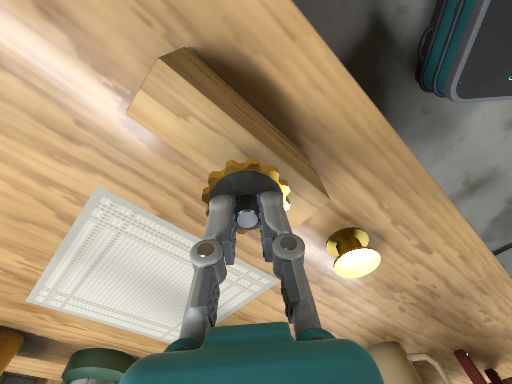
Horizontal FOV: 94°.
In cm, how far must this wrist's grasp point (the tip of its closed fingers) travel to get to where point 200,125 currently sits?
6.1

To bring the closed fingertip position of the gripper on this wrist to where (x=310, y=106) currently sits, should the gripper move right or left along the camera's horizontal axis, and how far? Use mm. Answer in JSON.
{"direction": "right", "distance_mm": 51}

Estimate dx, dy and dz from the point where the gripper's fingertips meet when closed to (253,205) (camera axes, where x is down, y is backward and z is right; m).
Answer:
(-0.007, 0.001, 0.003)

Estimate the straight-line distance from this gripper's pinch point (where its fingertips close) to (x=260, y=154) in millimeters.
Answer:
48

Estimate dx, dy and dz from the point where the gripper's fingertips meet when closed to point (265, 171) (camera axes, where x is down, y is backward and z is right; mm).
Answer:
(-23, 1, 9)

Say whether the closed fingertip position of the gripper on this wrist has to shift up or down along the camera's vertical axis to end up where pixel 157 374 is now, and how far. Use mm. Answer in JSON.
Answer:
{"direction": "down", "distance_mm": 25}

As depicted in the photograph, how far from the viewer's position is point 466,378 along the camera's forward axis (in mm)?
650

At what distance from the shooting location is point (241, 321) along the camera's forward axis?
1.337 feet

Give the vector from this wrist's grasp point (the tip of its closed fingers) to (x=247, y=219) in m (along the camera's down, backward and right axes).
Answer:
(0.000, 0.003, 0.000)

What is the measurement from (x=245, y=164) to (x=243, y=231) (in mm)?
43

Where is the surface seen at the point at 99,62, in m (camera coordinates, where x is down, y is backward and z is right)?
(-0.096, -0.177, -0.116)

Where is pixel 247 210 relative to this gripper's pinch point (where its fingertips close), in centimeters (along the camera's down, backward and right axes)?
(-0.4, 0.5, 0.0)

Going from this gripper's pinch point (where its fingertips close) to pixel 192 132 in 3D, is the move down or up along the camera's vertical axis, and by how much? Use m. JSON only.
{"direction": "up", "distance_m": 0.048}

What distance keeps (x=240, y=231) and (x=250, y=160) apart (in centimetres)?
4.6

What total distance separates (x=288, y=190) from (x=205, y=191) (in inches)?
1.72

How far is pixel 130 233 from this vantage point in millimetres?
277

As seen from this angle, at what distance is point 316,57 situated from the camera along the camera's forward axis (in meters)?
0.182

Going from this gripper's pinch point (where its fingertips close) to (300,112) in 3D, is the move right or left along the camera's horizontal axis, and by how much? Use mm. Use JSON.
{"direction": "right", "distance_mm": 43}

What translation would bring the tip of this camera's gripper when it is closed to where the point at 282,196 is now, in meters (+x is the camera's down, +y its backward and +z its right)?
(-0.011, -0.007, 0.018)

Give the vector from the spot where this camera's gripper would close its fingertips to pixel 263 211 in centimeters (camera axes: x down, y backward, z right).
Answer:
(-0.4, 0.8, 0.8)
